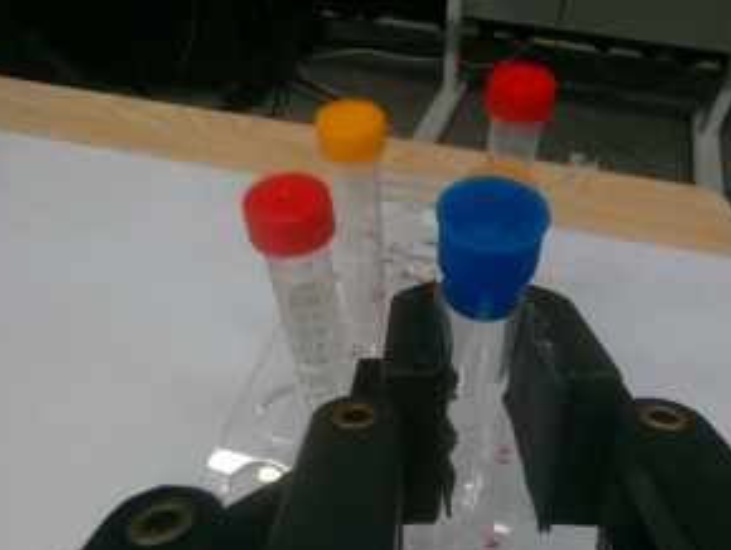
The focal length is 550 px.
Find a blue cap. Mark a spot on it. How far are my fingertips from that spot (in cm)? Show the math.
Where the fingertips would meet: at (466, 334), depth: about 11.2 cm
Blue cap: at (492, 240), depth: about 6.5 cm
Forward = object depth - fingertip depth = 6.5 - 11.2 = -4.7 cm
Right of the fingertips: about -0.1 cm
Down from the fingertips: about -1.4 cm
Distance = sqrt(forward^2 + right^2 + down^2) = sqrt((-4.7)^2 + (-0.1)^2 + (-1.4)^2) = 4.9 cm
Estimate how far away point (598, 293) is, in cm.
28.3
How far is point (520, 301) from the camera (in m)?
0.079
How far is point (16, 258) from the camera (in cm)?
29.1
